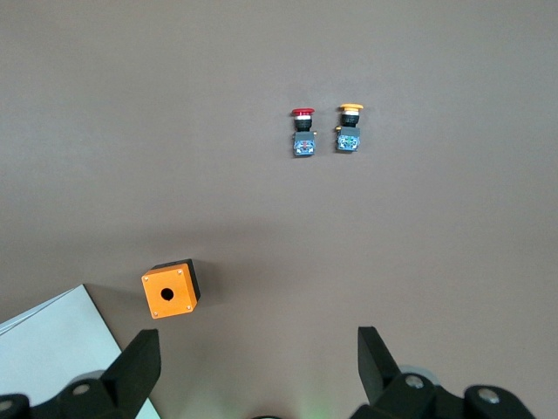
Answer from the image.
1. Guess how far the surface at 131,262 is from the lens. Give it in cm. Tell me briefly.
It's roughly 62.4 cm from the lens.
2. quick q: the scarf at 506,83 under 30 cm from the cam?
There isn't a scarf in this view.
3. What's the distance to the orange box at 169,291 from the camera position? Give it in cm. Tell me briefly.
The orange box at 169,291 sits about 57.9 cm away.
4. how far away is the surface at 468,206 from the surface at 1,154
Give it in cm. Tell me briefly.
~84.6 cm
